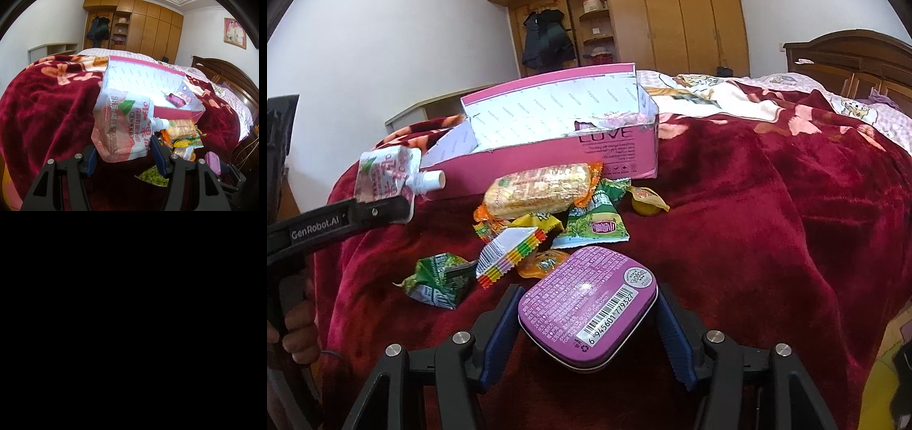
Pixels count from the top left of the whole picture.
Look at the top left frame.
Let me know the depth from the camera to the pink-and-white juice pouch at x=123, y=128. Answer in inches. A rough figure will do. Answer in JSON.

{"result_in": 4}

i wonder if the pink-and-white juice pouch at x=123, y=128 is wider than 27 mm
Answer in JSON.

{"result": true}

